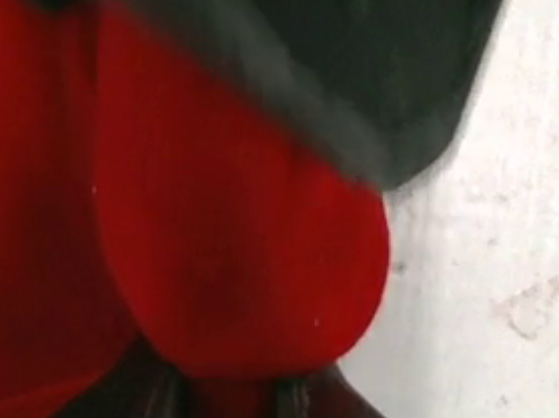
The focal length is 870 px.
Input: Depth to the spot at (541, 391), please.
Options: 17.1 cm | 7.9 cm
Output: 17.1 cm
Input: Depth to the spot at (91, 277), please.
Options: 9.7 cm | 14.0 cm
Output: 14.0 cm
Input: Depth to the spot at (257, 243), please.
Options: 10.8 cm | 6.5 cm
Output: 10.8 cm
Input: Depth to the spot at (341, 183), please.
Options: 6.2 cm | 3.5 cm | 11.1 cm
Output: 11.1 cm
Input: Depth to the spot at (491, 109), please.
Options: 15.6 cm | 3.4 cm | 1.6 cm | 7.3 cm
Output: 15.6 cm
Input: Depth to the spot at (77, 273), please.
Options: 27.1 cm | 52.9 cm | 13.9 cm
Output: 13.9 cm
